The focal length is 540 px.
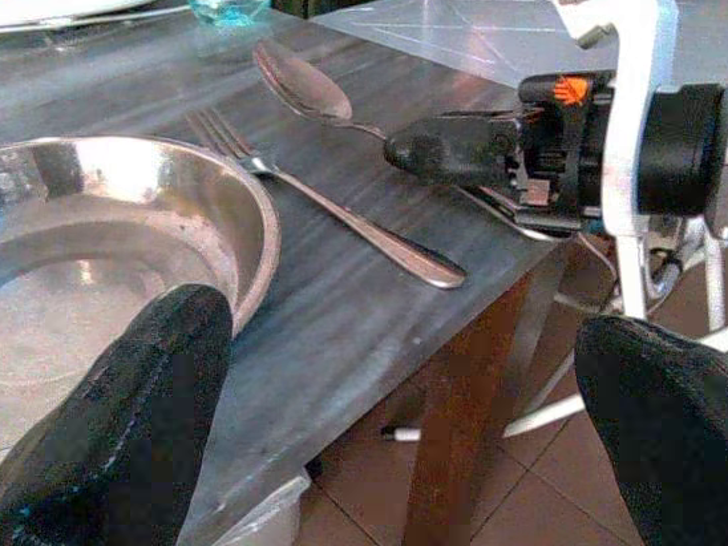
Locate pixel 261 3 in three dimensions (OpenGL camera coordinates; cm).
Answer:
(-9.2, 24.0, -48.6)

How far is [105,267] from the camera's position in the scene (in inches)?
8.58

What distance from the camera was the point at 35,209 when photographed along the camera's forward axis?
0.227 meters

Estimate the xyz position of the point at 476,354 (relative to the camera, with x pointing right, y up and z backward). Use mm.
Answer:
(87, -63, -416)

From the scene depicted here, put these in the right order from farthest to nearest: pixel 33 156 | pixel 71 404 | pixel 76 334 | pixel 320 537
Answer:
pixel 320 537, pixel 33 156, pixel 76 334, pixel 71 404

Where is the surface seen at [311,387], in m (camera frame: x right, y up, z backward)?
(-0.017, -0.038, -0.178)

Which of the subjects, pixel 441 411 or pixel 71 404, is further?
pixel 441 411

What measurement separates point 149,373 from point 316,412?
0.107 m

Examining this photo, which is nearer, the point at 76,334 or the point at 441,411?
the point at 76,334

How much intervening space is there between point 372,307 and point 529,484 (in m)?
0.868

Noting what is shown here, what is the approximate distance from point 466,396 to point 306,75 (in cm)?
28.5

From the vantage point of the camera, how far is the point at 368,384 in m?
0.181

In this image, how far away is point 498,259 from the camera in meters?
0.228

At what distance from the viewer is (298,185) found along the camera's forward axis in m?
0.265

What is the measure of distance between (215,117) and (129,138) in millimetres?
106

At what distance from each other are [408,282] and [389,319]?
22 mm

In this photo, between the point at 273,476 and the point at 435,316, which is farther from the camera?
the point at 435,316

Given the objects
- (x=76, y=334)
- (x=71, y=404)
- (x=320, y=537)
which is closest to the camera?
(x=71, y=404)

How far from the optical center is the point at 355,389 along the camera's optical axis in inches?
7.02

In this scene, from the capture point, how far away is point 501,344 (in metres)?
0.393

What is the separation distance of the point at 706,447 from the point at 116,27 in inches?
20.80

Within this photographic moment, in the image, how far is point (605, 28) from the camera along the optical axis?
7.39 inches

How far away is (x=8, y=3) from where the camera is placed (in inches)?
16.05
